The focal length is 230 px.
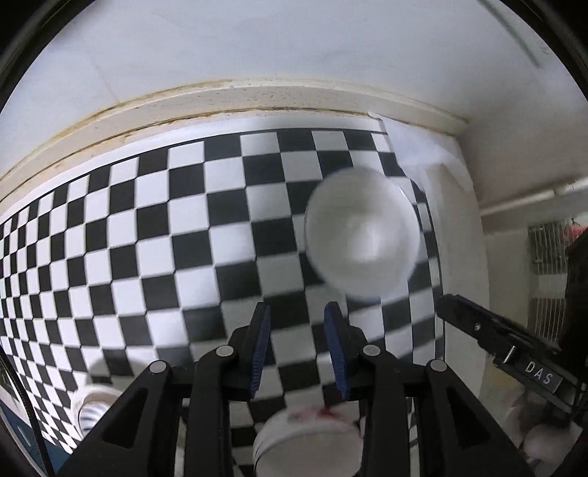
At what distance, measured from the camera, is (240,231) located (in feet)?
0.78

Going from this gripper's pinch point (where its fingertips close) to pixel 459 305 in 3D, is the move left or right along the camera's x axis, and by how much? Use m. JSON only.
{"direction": "right", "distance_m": 0.122}

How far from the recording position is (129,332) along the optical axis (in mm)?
195

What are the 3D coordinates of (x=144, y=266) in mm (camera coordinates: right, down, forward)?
(-170, 20, 212)

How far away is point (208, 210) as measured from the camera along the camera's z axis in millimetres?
235

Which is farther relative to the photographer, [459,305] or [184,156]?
[184,156]

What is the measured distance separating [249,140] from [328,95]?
126mm

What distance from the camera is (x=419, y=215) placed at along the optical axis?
28.5 centimetres

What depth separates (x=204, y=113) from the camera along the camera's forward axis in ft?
0.80

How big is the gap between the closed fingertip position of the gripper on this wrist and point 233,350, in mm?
59

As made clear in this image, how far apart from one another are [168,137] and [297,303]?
0.874ft

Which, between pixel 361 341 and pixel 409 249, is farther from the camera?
pixel 409 249

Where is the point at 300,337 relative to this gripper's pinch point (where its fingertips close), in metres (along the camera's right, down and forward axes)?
(0.006, 0.063, 0.102)

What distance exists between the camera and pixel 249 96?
23.6 cm

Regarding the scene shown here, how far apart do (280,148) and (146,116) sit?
0.637ft

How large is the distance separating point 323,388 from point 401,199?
9.10 inches

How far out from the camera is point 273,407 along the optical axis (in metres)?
0.21

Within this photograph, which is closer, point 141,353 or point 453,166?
point 141,353

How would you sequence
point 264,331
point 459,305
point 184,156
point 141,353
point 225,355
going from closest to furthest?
point 225,355, point 264,331, point 459,305, point 141,353, point 184,156

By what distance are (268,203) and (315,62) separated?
7.29 inches

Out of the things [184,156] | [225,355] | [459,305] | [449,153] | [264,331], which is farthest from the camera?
[449,153]

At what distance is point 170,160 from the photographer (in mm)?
233

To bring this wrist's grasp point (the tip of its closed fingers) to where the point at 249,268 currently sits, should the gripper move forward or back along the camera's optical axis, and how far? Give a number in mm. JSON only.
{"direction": "forward", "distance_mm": 104}

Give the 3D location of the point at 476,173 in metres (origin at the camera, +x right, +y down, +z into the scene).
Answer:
(0.361, -0.150, 0.321)

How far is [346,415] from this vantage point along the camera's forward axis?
0.23 m

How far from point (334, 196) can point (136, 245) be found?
22.5cm

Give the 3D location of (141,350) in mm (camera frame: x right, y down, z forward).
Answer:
(-178, 118, 195)
